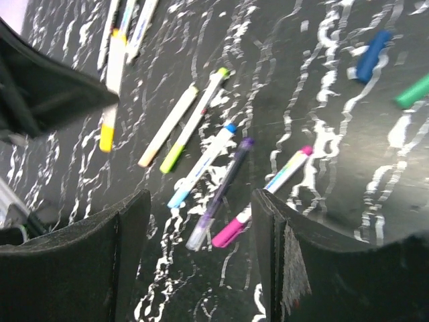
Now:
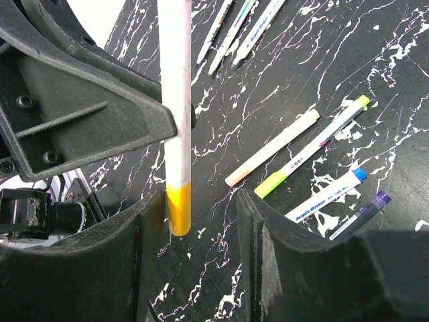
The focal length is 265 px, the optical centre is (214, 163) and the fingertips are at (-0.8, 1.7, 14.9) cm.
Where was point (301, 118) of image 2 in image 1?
[184, 96]
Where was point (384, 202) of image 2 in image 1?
[249, 144]
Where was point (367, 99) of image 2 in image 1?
[225, 70]
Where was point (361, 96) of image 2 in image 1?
[220, 69]
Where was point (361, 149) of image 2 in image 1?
[231, 109]
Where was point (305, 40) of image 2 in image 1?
[177, 32]
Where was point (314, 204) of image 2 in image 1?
[205, 161]
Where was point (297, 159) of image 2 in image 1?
[188, 130]
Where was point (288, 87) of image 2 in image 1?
[172, 73]
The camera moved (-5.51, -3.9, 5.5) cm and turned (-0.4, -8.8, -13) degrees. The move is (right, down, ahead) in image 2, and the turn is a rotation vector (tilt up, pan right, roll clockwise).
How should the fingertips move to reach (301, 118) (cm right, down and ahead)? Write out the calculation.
Same point in image 1: (184, 96)
Lens distortion: small
Corrected for the turn = (184, 96) rotated by (0.4, 8.8, 13) degrees = (241, 94)
Shift in x = 241 - 301 = -60 px
Pixels from centre = 241 - 214 = 27 px
Depth = (focal length * move right - pixels from centre * move ahead) / shift = (265 * (-5.51) - 27 * 5.5) / (-60) = (-1460.15 - 148.5) / (-60) = -1608.65 / (-60) = 26.8 cm
Right of the camera = (x - centre x) * depth / focal length = (301 - 214) * 26.8 / 265 = 8.8 cm
Down from the camera = (y - centre y) * depth / focal length = (118 - 163) * 26.8 / 265 = -4.6 cm
From the fingertips = (right, down, depth) - fingertips = (8.8, -4.6, 26.8) - (-0.8, 1.7, 14.9) = (9.6, -6.3, 11.9) cm
Between the fingers? no
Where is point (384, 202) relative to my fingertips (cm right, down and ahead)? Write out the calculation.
Same point in image 1: (249, 144)
Lens distortion: small
Corrected for the turn = (249, 144) rotated by (0.4, 8.8, 13) degrees = (295, 155)
Shift in x = 295 - 384 = -89 px
Pixels from centre = 295 - 214 = 81 px
Depth = (focal length * move right - pixels from centre * move ahead) / shift = (265 * (-5.51) - 81 * 5.5) / (-89) = (-1460.15 - 445.5) / (-89) = -1905.65 / (-89) = 21.4 cm
Right of the camera ≈ 13.9 cm
Down from the camera ≈ 3.2 cm
From the fingertips = (right, down, depth) - fingertips = (13.9, 3.2, 21.4) - (-0.8, 1.7, 14.9) = (14.7, 1.5, 6.5) cm
Between the fingers? no
